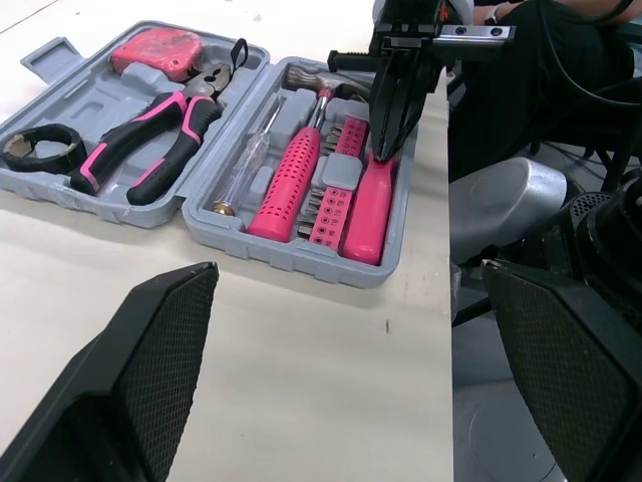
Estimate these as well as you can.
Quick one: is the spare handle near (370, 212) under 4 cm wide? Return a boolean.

true

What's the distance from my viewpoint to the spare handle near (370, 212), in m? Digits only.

0.227

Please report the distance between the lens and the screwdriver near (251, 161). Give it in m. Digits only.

0.249

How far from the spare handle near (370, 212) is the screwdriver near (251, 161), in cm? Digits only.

8.4

